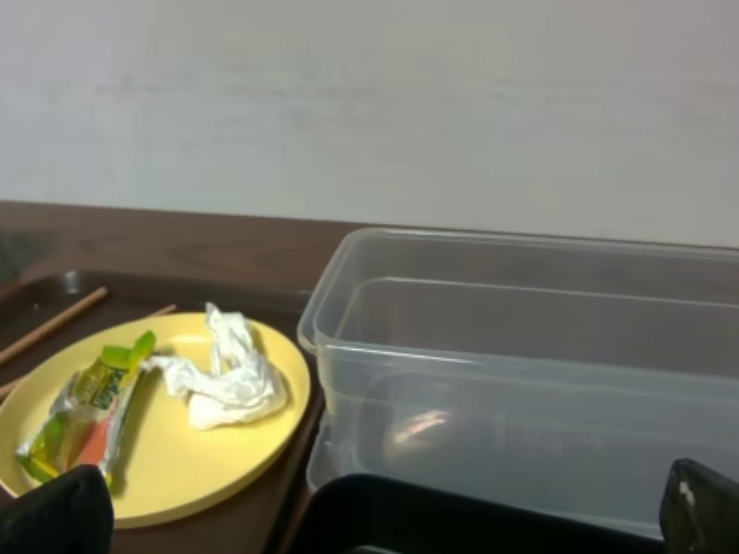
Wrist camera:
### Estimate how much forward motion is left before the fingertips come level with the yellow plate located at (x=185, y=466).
18.0 cm

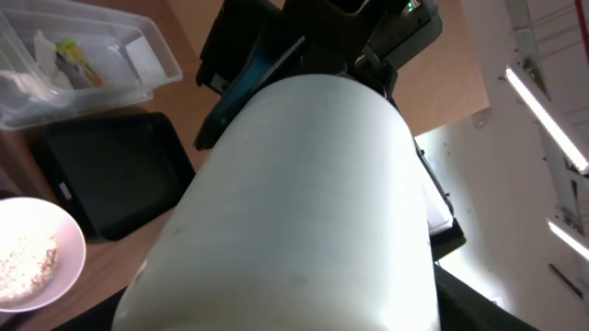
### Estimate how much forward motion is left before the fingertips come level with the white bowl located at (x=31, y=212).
21.4 cm

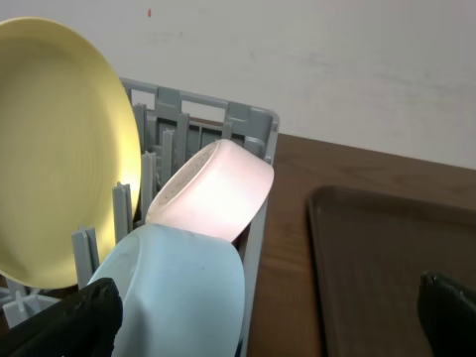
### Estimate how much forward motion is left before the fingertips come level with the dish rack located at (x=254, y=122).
35.1 cm

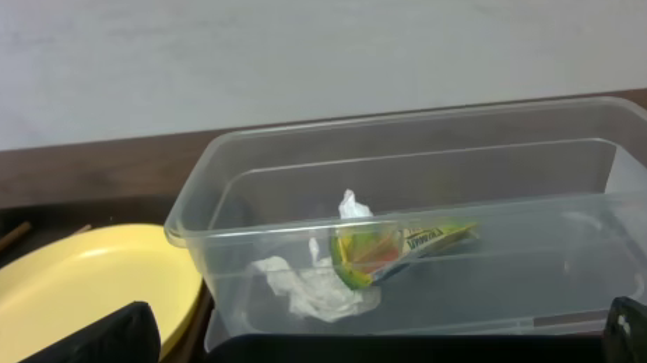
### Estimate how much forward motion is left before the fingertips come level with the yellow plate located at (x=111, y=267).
24.1 cm

